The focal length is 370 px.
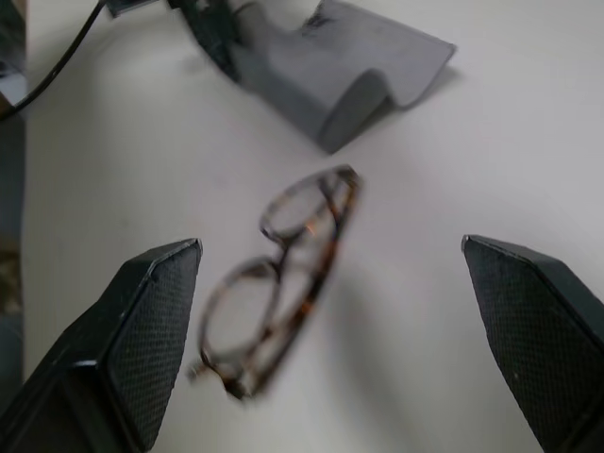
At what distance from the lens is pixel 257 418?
14.5 centimetres

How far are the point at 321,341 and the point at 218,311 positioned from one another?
0.051 metres

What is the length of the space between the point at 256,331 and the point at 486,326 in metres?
0.105

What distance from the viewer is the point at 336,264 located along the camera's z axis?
0.184 meters

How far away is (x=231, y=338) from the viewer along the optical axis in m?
0.169

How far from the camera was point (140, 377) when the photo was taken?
6.3 cm

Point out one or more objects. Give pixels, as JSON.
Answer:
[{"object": "glasses", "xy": [279, 279]}]

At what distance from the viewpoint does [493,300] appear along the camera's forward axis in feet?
0.283

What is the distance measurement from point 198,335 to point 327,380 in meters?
0.062

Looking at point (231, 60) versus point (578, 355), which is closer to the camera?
point (578, 355)

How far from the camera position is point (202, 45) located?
0.269m

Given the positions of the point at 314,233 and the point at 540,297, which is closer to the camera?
the point at 540,297

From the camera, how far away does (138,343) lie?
0.208 ft

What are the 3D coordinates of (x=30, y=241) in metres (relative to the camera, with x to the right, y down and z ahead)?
(-0.160, 0.010, 0.222)

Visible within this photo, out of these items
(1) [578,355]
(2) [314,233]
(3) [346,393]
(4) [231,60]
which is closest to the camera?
(1) [578,355]

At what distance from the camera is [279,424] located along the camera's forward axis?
14.3 cm

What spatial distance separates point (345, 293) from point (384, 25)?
8.56 inches

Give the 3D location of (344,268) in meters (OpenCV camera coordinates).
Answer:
(0.023, 0.021, 0.182)
